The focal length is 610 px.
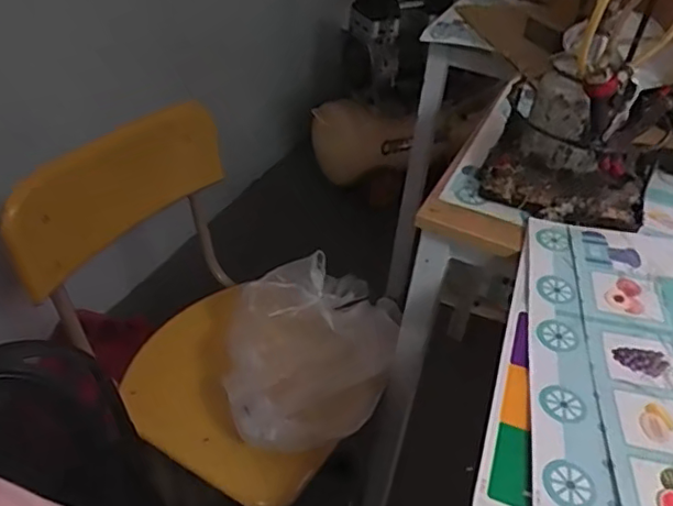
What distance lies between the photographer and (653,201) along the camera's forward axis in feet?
2.541

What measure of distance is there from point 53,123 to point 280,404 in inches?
19.95

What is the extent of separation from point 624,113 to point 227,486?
66.8cm

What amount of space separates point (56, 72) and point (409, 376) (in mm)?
622

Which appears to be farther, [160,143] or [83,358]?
[160,143]

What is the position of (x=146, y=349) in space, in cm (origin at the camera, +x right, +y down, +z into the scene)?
(-29.6, 15.0, 95.6)

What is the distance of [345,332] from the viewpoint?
0.953 metres

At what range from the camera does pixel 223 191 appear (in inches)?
61.52

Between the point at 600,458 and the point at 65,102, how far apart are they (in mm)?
734

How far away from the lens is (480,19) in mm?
1254

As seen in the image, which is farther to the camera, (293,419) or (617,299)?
(293,419)

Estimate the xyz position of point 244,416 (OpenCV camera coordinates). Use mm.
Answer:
(-120, 214, 803)

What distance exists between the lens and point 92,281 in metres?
1.525

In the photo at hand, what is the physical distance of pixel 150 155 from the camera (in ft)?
3.042

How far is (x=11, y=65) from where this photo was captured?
73.9 centimetres

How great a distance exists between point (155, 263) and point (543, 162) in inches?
43.91

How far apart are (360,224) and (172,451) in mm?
1345

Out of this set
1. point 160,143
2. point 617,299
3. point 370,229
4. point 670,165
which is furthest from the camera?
point 370,229

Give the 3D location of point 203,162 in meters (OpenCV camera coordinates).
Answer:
(-0.219, -0.150, 1.012)

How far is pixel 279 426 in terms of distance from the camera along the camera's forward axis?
0.818 m

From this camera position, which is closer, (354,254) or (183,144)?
(183,144)

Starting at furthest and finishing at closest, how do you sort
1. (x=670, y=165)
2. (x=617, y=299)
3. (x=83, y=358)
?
(x=670, y=165)
(x=617, y=299)
(x=83, y=358)

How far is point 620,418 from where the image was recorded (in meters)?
0.525
